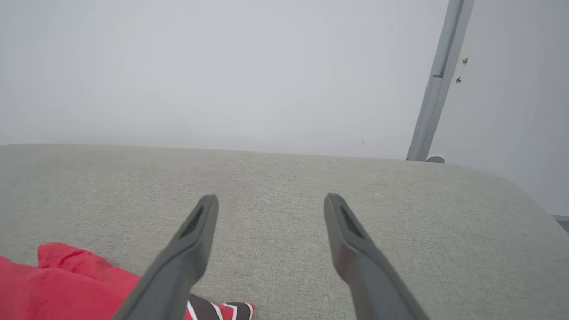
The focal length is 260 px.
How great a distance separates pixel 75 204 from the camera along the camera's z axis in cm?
32.2

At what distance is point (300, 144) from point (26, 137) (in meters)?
0.781

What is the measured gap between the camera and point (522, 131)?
2.005 feet

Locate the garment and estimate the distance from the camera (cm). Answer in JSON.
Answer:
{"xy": [47, 294], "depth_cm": 16.3}

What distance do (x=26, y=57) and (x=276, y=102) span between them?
2.031 feet

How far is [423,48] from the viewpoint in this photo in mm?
518

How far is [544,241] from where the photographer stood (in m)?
0.304

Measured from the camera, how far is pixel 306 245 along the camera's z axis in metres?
0.276

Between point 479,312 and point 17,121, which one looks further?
point 17,121

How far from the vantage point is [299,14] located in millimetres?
498

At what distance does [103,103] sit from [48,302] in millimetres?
596

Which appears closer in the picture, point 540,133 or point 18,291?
point 18,291

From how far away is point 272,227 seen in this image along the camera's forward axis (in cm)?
29.6

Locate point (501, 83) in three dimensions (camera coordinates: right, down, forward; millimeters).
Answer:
(446, -158, 556)

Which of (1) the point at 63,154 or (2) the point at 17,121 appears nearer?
(1) the point at 63,154

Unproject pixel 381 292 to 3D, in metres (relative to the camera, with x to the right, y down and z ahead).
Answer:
(0.024, 0.032, 0.066)

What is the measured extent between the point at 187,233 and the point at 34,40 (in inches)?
30.48

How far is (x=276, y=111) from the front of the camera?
0.604m
